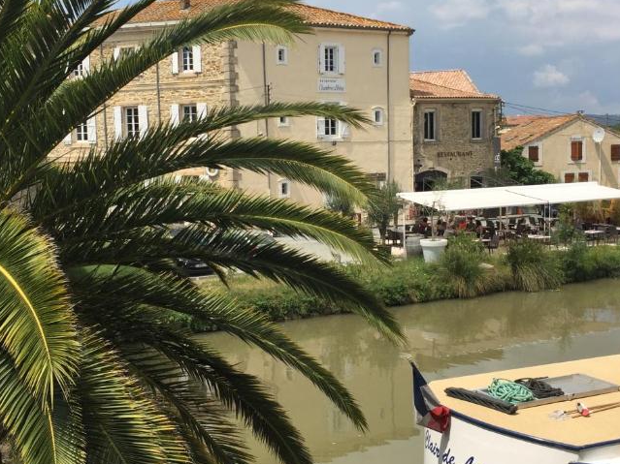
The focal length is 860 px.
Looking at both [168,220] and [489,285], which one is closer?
[168,220]

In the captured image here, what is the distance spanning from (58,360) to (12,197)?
75.3 inches

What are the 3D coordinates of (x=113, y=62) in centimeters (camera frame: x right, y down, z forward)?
(-123, -106, 537)

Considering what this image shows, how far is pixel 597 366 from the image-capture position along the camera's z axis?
9.84 metres

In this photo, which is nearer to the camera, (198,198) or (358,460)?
(198,198)

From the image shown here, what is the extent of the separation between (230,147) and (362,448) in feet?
25.6

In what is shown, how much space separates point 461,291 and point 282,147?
57.7 feet

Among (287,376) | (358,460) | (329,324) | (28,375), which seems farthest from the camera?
(329,324)

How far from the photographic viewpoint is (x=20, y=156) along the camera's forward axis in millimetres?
5026

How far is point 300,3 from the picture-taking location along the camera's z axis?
5738 mm

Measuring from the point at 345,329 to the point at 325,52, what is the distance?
1597 centimetres

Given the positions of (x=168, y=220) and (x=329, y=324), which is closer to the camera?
(x=168, y=220)

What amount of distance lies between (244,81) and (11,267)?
2768 cm

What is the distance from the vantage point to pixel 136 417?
4266 mm

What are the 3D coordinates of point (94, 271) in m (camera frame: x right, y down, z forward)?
(-1.39, 0.26, 5.57)

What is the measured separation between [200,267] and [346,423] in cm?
731

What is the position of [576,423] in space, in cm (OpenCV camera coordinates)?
(237, 171, 772)

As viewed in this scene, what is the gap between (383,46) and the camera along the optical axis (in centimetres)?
3427

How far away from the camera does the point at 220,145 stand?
18.8 feet

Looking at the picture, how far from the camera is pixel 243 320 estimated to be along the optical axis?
633 centimetres

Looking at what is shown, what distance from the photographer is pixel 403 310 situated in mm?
21879

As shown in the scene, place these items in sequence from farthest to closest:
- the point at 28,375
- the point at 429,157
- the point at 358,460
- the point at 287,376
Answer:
the point at 429,157, the point at 287,376, the point at 358,460, the point at 28,375

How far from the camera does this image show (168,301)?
5.87m
